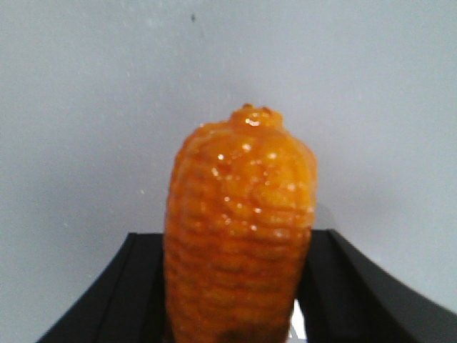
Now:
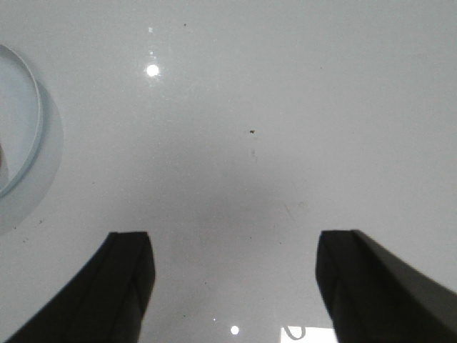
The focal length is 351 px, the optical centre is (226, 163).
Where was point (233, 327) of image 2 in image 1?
out of view
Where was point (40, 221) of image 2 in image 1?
out of view
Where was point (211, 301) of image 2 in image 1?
out of view
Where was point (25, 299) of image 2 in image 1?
out of view
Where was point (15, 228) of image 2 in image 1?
out of view
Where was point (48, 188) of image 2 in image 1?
out of view
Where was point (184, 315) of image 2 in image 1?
out of view
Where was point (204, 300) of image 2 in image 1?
out of view
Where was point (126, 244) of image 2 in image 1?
on the gripper
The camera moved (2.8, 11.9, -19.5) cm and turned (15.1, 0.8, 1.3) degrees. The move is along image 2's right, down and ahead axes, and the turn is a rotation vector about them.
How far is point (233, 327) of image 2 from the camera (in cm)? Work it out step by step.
In image 1: out of view, so can't triangulate
Estimated depth ≈ 29.0 cm
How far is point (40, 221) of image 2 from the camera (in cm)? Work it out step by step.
In image 1: out of view, so can't triangulate
Estimated depth ≈ 31.9 cm
